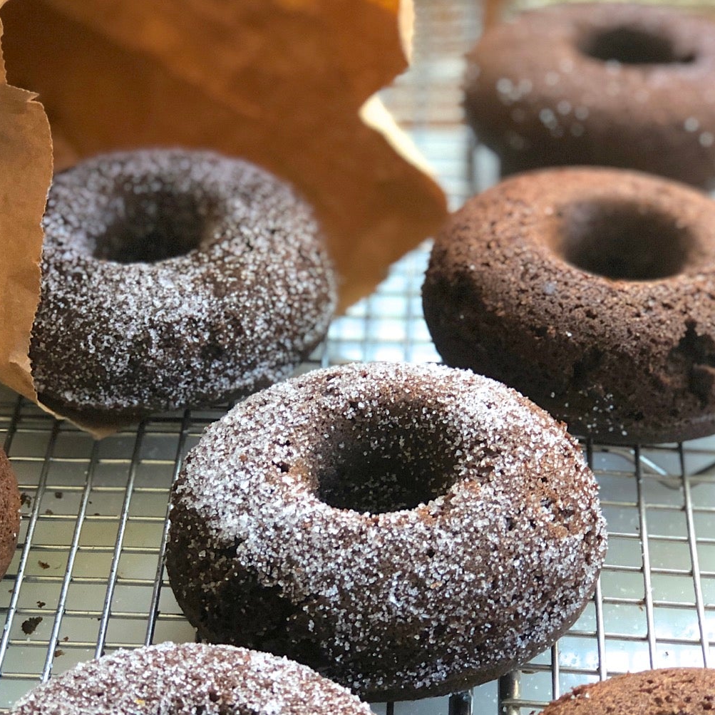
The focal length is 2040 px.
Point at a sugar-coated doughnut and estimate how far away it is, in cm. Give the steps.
Position in the image: (386, 527)
Endpoints: (170, 520), (604, 534)
Apparent span = √((604 - 170)² + (534 - 520)²) = 434 px
True span ≈ 7.9 cm
Distance from the camera = focal length × true span / apparent span = 2040 × 7.9 / 434 = 37.1 cm
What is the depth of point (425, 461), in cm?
39.3
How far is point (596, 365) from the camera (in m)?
0.419
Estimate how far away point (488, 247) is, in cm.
43.8
